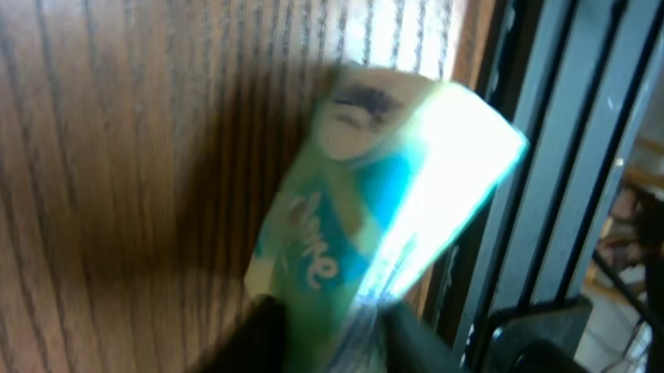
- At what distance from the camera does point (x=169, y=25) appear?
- Approximately 0.092 metres.
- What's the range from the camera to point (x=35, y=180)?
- Approximately 0.093 metres.
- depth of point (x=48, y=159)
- Roughly 0.092 metres from the viewpoint.
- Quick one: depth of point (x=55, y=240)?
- It's about 0.099 metres away.
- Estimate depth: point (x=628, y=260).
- The depth is 1.227 metres.
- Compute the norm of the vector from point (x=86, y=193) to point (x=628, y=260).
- Straight line: 1.530 metres.
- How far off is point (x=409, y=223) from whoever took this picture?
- Its depth is about 0.078 metres.
